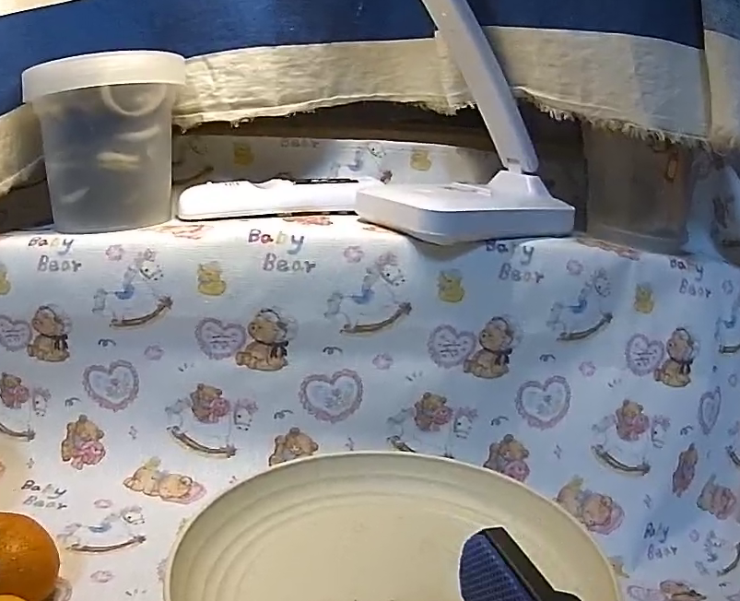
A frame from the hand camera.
[request] Point (434, 204) to point (600, 321), how far? I need it in cm. Leave out the unit.
[reply] 12.8
[request] Compared with point (411, 11), is point (281, 234) closer to the camera?
[reply] Yes.
[request] distance from camera to point (287, 293)? I need it in cm. Leave out the unit.
[reply] 30.3
[request] camera to point (313, 405) distance pls
I need it in cm. Leave out the unit.
[reply] 32.1
